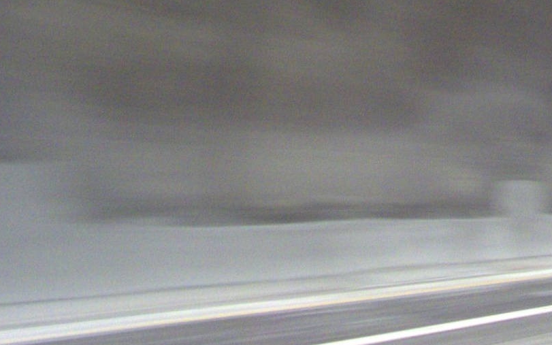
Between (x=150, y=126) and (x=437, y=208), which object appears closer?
(x=150, y=126)

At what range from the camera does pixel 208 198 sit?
10208 mm

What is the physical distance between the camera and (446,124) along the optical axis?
1264 centimetres

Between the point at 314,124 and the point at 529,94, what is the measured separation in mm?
5304

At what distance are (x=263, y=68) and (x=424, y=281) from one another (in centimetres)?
404

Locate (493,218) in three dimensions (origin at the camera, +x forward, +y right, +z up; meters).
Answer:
(13.25, 4.42, -0.90)

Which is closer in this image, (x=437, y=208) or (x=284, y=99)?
(x=284, y=99)

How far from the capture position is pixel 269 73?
34.7 ft

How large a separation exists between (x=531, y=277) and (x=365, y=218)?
10.1ft

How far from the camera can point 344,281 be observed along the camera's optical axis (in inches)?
406

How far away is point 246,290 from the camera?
9.53m

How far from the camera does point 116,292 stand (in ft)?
30.3

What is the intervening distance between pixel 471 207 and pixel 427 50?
3.23 metres

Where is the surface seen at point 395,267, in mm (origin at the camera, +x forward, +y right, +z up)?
(11674, 2090, -1612)

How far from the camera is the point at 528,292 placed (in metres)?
9.45

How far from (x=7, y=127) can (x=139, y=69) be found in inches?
69.5

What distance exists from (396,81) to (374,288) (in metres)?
3.81

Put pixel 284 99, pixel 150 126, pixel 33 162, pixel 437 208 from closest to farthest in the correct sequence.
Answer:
1. pixel 33 162
2. pixel 150 126
3. pixel 284 99
4. pixel 437 208

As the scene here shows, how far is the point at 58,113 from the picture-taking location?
30.2ft

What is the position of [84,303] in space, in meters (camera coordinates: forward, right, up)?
(8.67, -2.26, -1.53)

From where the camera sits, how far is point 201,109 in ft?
33.3

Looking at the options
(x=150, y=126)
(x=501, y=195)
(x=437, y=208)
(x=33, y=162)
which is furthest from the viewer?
(x=501, y=195)

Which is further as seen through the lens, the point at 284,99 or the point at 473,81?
the point at 473,81
